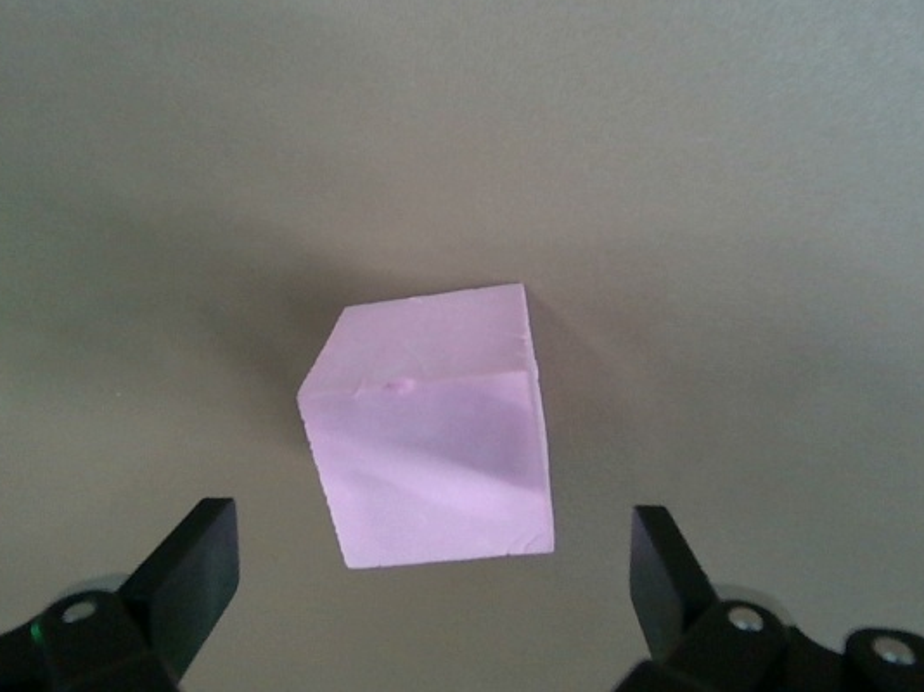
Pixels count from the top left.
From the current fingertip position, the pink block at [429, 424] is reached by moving 0.2 cm left, 2.6 cm up and 0.7 cm forward.
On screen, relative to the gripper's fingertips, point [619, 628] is lower.
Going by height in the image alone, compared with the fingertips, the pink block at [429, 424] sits higher.
